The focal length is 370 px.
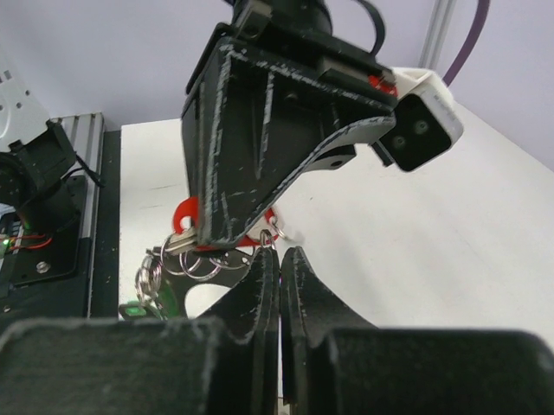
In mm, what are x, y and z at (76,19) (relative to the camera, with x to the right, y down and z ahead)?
(-337, -317, 634)

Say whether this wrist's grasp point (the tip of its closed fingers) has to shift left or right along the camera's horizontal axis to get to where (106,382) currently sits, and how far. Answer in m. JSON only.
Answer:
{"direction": "left", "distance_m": 0.016}

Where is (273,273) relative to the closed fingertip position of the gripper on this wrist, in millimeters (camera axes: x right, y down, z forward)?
(-3, 0, -39)

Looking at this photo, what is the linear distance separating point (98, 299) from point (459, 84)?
2.622ft

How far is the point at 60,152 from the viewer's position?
445mm

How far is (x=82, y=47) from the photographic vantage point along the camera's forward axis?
66.6cm

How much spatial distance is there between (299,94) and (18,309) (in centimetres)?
41.1

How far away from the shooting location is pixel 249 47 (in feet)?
0.539

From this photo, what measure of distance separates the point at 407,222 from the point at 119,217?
1.331 ft

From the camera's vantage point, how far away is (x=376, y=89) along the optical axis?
194 mm

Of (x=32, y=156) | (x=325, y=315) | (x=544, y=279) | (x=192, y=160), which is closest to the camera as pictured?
(x=325, y=315)

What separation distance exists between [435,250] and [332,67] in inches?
14.89

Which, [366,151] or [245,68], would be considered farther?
[366,151]

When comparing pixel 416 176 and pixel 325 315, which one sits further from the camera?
pixel 416 176

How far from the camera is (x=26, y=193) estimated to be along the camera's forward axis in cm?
43.2

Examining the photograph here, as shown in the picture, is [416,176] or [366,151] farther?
[366,151]

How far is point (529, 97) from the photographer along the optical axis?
64.7 cm

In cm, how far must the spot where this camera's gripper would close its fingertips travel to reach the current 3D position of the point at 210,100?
7.1

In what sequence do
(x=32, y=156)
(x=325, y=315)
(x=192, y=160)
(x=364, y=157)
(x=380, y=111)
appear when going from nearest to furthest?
(x=325, y=315) < (x=192, y=160) < (x=380, y=111) < (x=32, y=156) < (x=364, y=157)

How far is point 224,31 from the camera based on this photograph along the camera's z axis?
0.167m

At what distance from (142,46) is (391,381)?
0.768m

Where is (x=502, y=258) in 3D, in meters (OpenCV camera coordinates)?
(0.297, 0.068, 0.481)

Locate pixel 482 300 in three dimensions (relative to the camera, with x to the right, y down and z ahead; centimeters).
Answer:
(24.3, 11.0, 43.2)

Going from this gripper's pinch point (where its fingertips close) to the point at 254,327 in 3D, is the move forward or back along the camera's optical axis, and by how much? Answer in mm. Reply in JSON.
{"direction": "back", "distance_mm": 78}

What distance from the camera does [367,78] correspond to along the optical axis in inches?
7.72

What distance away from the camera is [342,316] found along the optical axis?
0.078 metres

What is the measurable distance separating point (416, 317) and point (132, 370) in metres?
0.434
